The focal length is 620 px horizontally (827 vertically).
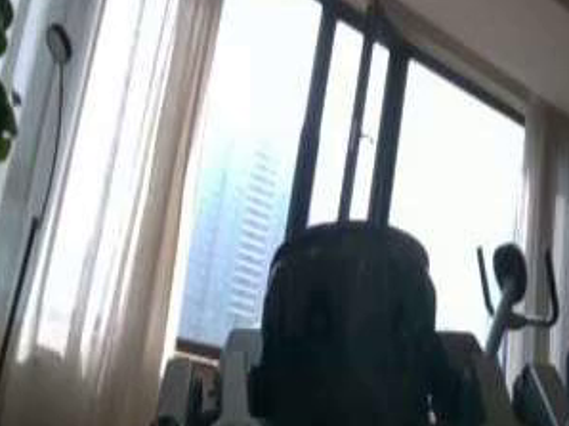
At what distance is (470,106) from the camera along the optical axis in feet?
15.241

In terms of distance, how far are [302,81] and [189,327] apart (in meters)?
1.336

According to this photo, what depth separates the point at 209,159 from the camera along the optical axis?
11.694 ft

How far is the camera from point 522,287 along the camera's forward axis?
11.076 feet

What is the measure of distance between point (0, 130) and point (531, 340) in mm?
3640

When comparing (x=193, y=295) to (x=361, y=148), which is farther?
(x=361, y=148)

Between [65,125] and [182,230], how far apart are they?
68.4 cm

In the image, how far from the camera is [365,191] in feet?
13.419

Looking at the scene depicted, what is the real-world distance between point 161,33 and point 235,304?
1.222 meters

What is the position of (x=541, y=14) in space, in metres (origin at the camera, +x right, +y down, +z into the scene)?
(1.494, -0.866, 3.471)

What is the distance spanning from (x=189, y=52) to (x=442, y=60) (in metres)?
2.001

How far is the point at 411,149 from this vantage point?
4.329 meters

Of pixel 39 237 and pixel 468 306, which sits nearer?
pixel 39 237

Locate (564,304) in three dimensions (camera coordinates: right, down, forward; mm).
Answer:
(2150, 525, 4701)

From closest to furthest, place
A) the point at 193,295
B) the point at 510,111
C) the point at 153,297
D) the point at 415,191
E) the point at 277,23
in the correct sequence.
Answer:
the point at 153,297
the point at 193,295
the point at 277,23
the point at 415,191
the point at 510,111

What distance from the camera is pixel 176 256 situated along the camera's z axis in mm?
3211

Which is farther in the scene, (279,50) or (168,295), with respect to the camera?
(279,50)

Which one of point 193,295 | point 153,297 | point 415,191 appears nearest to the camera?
point 153,297

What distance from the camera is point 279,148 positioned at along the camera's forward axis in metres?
3.819

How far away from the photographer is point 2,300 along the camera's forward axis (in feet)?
9.163

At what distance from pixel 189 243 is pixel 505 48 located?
91.31 inches

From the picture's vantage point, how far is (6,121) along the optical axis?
2.276 m

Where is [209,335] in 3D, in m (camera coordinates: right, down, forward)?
(-0.412, 0.499, 3.516)
